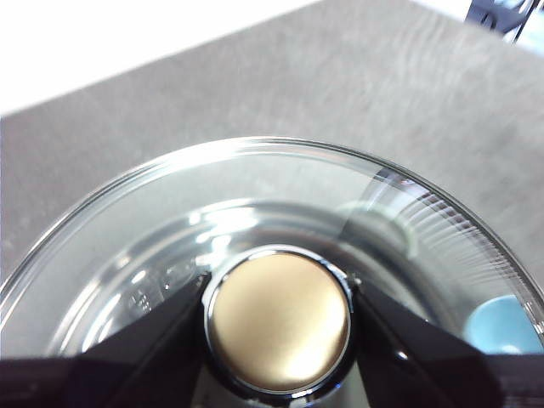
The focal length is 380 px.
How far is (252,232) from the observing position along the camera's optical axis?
0.618ft

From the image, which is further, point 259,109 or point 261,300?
point 259,109

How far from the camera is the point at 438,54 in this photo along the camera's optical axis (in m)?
0.713

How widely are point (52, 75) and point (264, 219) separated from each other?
549 mm

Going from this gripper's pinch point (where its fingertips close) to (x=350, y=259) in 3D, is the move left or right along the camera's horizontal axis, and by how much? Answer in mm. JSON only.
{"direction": "right", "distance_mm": 35}

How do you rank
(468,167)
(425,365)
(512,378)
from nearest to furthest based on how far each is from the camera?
1. (512,378)
2. (425,365)
3. (468,167)

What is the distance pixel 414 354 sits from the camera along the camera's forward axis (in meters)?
0.084

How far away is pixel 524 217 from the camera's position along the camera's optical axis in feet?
1.536

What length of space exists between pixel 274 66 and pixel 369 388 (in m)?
0.638

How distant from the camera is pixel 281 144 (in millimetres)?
198

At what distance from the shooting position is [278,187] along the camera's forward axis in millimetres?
195

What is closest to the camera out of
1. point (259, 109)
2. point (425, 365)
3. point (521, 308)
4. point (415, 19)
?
point (425, 365)

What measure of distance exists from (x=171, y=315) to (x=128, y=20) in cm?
63.7

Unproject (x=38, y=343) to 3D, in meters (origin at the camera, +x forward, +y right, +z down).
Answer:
(0.156, -0.097, 0.056)

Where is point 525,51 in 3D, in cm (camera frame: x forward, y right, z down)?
(73.1, 46.8, -29.0)

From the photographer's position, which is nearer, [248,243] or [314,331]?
[314,331]

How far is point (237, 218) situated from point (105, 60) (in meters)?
0.558

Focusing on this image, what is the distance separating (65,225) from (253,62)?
57.9 cm

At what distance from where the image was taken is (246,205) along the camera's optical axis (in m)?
0.191

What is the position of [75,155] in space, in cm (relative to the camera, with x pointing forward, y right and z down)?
(52.1, -27.2, -6.6)

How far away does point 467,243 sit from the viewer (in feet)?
0.582

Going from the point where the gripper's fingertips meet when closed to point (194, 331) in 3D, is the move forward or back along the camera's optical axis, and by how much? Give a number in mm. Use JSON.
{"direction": "back", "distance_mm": 18}

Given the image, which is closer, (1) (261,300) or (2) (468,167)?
(1) (261,300)

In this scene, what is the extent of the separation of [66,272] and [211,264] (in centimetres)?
6.1

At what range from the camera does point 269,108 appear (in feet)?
1.962

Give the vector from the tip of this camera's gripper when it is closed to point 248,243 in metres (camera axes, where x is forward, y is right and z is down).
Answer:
(0.054, -0.014, -0.008)

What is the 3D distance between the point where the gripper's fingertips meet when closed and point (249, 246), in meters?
0.056
